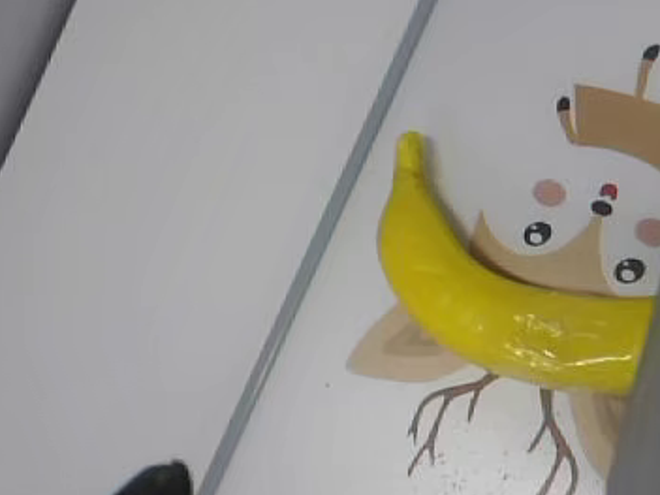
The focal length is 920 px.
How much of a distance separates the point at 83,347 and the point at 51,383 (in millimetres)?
24

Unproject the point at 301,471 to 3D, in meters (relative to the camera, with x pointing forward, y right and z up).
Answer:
(0.382, -0.012, -0.093)

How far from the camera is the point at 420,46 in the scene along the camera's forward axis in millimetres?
397

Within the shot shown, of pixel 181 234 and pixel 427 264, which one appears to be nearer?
pixel 427 264

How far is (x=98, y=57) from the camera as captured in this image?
0.466 meters

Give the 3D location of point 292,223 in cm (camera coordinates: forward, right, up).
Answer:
(40.9, -1.6, 1.1)

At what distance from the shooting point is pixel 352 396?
14.93 inches

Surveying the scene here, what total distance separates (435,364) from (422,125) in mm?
101

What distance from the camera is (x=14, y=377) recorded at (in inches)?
17.79

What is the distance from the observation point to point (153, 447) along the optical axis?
416 mm

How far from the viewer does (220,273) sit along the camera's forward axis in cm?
41.8

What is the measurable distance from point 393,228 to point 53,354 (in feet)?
0.618

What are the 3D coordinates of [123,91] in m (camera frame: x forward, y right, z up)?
(0.457, -0.099, 0.075)

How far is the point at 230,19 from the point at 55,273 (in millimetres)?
147

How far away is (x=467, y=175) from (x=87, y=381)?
201 mm

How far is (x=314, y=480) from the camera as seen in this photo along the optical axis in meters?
0.379

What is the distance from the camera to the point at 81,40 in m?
0.471

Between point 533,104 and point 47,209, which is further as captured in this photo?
point 47,209

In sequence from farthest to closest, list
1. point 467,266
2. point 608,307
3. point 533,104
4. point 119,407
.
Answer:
point 119,407
point 533,104
point 467,266
point 608,307

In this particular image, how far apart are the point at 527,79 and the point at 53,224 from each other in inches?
9.33

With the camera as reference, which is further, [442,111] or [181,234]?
[181,234]

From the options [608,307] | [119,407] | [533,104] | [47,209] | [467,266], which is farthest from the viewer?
[47,209]

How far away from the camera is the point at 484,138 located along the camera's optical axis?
1.238 feet
